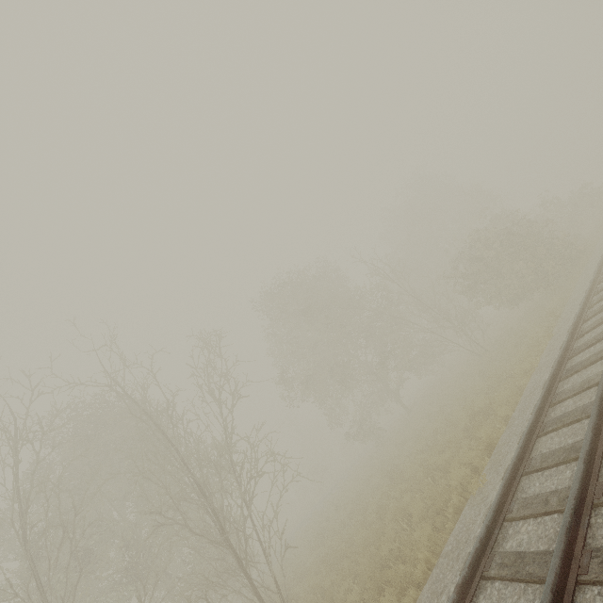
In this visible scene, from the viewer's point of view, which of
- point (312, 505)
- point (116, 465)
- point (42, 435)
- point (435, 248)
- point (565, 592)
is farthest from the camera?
point (312, 505)

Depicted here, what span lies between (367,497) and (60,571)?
50.5ft

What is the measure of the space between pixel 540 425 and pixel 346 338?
1925 cm

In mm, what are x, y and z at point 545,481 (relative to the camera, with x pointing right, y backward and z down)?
(3896, -4805, 2875)

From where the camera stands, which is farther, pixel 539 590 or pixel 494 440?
pixel 494 440

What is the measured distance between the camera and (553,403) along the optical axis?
255 inches

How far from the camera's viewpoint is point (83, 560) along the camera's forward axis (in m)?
14.3

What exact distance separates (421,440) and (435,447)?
309 cm

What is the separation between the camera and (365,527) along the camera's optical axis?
486 inches

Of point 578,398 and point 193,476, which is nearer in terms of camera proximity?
point 578,398

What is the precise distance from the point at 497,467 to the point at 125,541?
62.0ft

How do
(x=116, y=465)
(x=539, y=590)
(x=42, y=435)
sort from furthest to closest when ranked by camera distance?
(x=116, y=465)
(x=42, y=435)
(x=539, y=590)

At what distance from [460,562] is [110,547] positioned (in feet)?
62.7

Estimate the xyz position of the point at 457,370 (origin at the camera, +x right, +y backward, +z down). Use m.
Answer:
(12.65, -24.47, 5.62)

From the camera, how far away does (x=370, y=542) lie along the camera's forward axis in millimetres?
10219

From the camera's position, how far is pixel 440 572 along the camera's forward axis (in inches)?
217

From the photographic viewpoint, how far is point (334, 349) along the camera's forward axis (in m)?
28.0

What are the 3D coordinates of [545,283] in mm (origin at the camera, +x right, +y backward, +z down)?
(13495, -16641, -1014)

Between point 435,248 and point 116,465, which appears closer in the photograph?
point 116,465

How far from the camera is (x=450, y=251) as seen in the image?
112 ft

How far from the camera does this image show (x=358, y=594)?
26.9ft
